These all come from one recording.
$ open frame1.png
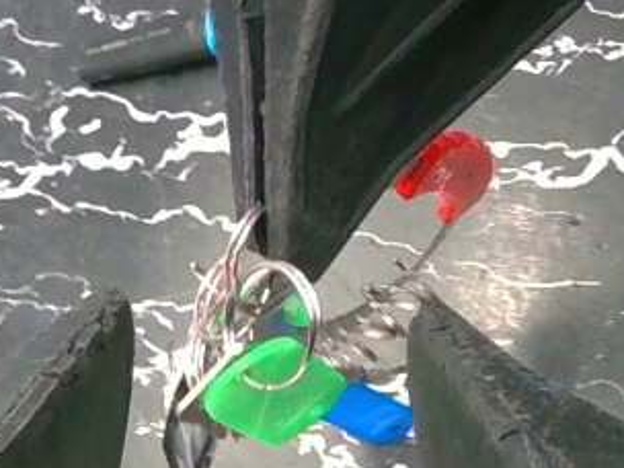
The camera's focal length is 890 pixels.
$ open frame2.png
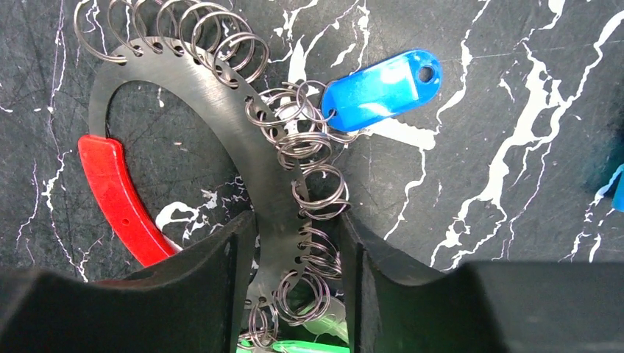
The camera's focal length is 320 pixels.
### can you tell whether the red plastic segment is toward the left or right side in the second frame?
left

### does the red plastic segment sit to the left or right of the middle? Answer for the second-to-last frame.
right

